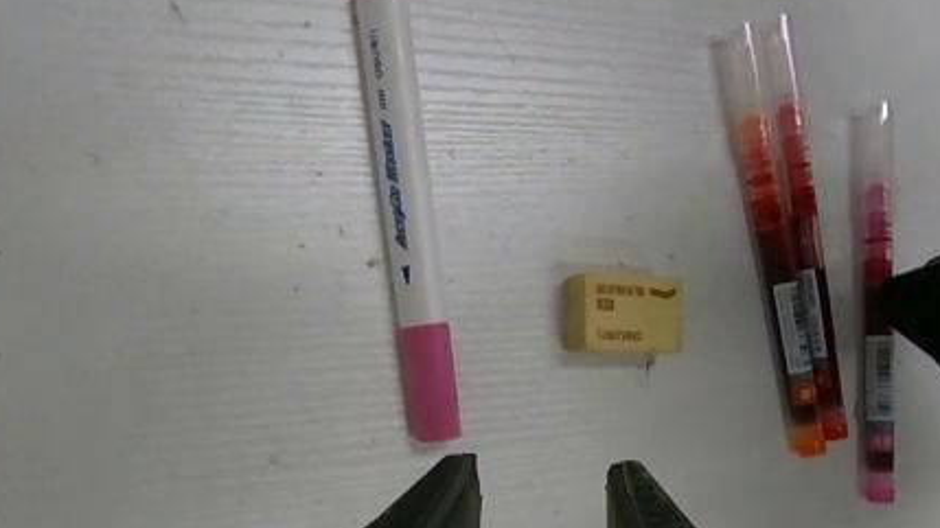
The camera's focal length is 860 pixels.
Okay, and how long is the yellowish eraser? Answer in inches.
roughly 1.4 inches
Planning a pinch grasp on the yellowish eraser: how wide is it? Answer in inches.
roughly 0.8 inches
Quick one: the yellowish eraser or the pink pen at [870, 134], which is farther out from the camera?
the pink pen
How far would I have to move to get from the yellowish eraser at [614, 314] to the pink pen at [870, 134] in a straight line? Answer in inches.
roughly 5.3 inches
